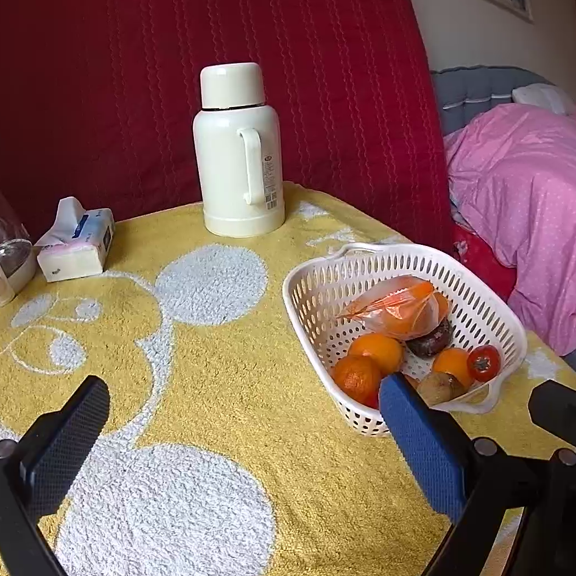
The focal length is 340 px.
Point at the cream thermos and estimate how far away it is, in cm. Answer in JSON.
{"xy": [236, 149], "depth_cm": 41.4}
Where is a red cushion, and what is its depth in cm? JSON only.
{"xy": [165, 56], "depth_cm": 80.4}
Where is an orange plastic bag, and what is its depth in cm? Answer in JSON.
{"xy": [398, 306], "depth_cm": 22.5}
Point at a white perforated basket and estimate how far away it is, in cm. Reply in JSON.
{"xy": [483, 303], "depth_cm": 22.9}
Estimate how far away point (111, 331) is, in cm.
33.3
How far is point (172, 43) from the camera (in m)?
0.794
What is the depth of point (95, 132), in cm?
83.2
